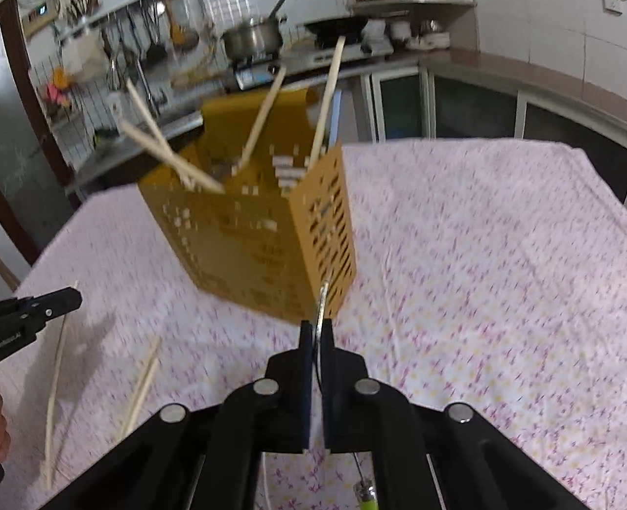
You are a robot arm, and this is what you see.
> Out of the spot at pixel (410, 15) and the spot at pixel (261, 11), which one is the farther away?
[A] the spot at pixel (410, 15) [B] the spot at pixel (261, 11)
[A] the spot at pixel (410, 15)
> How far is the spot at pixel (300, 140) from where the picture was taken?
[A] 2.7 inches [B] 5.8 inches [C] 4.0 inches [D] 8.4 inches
[D] 8.4 inches
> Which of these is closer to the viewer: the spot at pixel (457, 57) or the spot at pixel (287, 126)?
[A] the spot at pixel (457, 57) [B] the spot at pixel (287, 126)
[B] the spot at pixel (287, 126)
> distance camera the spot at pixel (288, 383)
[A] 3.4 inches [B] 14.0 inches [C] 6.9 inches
[A] 3.4 inches
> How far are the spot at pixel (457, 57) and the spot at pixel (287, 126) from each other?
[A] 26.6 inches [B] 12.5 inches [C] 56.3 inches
[C] 56.3 inches
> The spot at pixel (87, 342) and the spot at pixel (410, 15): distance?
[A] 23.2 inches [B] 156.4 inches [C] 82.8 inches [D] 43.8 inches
[C] 82.8 inches
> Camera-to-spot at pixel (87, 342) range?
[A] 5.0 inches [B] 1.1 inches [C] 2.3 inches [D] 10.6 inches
[D] 10.6 inches
